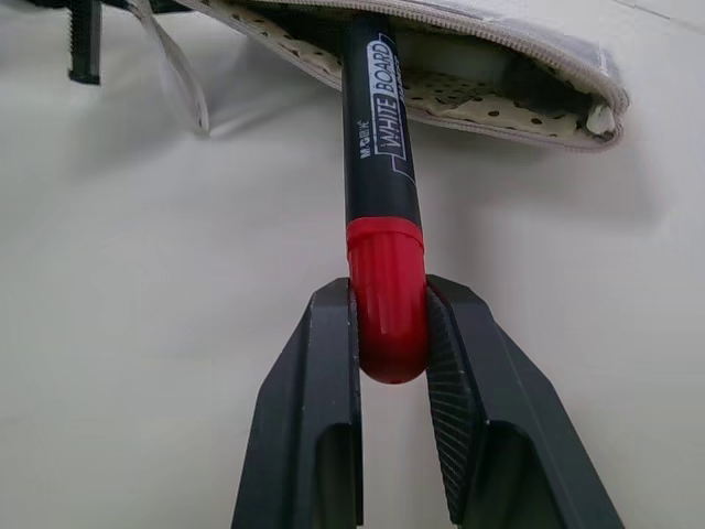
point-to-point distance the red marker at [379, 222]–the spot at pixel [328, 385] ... 4 centimeters
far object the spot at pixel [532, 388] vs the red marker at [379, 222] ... the red marker at [379, 222]
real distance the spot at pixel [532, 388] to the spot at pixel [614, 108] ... 12 centimeters
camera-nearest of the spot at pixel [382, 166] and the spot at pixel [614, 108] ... the spot at pixel [382, 166]
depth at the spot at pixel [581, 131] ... 15 centimeters
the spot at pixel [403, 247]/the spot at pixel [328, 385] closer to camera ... the spot at pixel [328, 385]
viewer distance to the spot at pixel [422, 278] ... 9 centimeters
